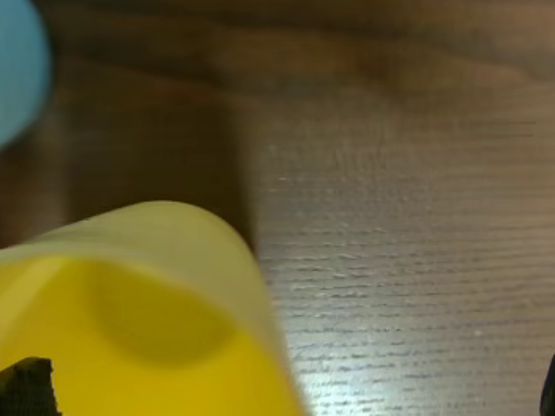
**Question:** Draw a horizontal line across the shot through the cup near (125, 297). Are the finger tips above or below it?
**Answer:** below

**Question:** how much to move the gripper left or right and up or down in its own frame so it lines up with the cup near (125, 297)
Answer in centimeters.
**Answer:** left by 5.1 centimeters, then down by 2.6 centimeters

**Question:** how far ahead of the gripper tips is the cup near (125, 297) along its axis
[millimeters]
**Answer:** 61 millimeters

